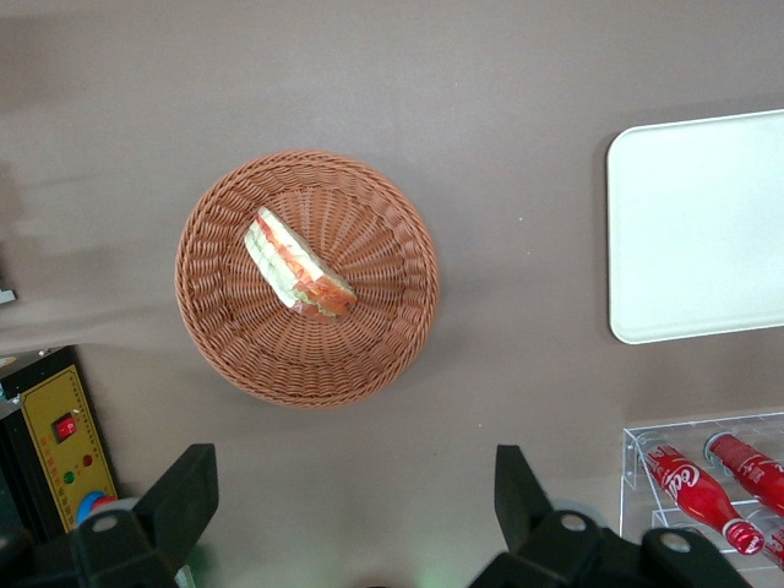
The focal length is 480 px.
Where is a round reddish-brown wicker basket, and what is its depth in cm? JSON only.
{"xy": [381, 331], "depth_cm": 58.2}
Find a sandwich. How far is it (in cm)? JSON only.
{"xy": [298, 267], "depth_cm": 46.1}
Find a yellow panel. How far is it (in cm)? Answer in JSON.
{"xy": [55, 447], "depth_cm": 53.2}
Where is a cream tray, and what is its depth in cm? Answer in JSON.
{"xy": [698, 227], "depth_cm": 57.6}
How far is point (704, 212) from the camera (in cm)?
57.2
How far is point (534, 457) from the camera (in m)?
0.65
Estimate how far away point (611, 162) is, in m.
0.55
